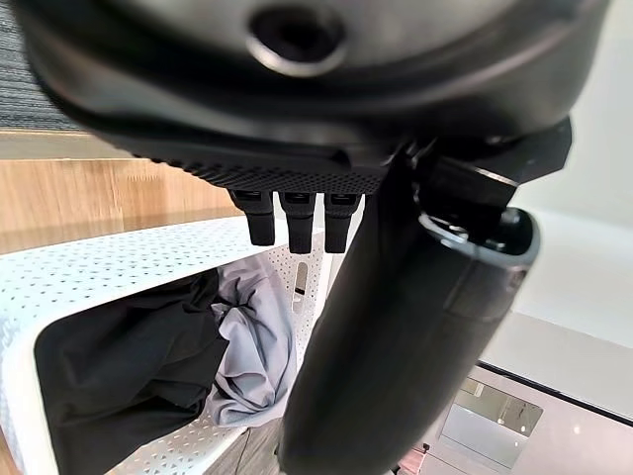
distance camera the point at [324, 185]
85 mm
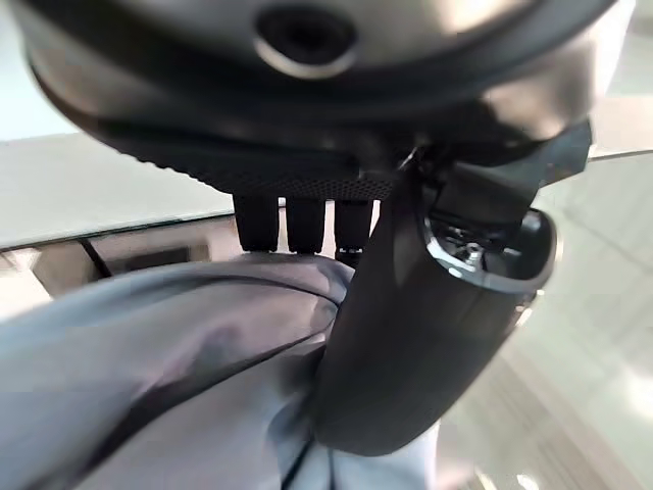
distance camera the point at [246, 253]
128 mm
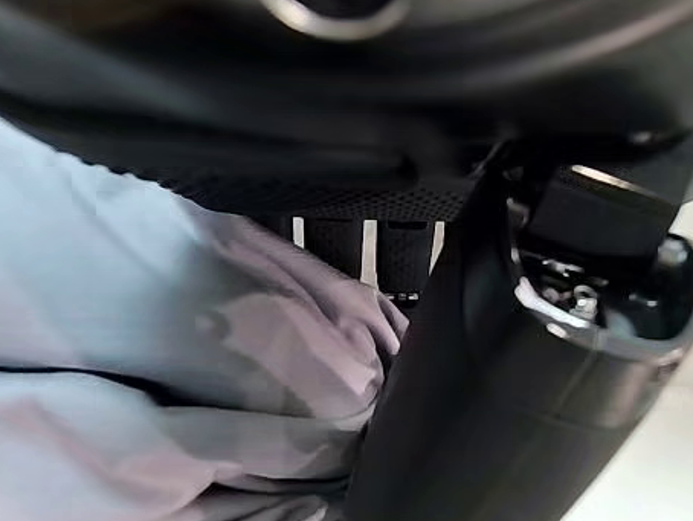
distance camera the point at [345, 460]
92 mm
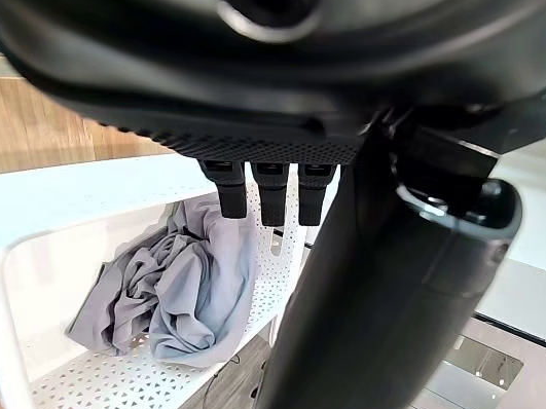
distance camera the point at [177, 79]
52 mm
